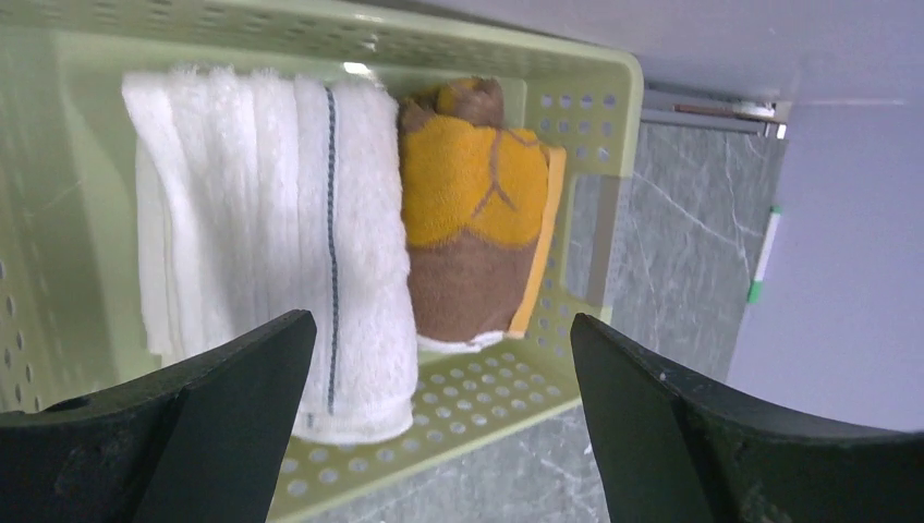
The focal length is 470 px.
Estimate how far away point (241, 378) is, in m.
0.10
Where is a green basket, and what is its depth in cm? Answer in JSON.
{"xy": [72, 40], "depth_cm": 18.5}
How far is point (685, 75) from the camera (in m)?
0.35
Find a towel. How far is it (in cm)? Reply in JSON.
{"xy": [479, 209], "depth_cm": 23.4}
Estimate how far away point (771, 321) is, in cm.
58.2
